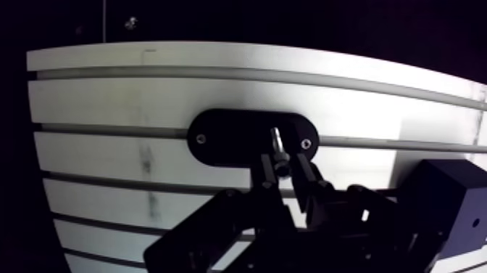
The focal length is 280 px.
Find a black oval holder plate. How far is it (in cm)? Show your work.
Position in the image: (230, 132)
Endpoints: (187, 136), (318, 142)
Apparent size = √((318 - 187)² + (142 - 136)²) = 131 px
True size ≈ 10.3 cm
Distance from the camera = focal length · true size / apparent size = 280 · 10.3 / 131 = 22.0 cm
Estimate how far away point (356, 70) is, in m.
0.21
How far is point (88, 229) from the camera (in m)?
0.26
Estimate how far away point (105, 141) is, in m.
0.23
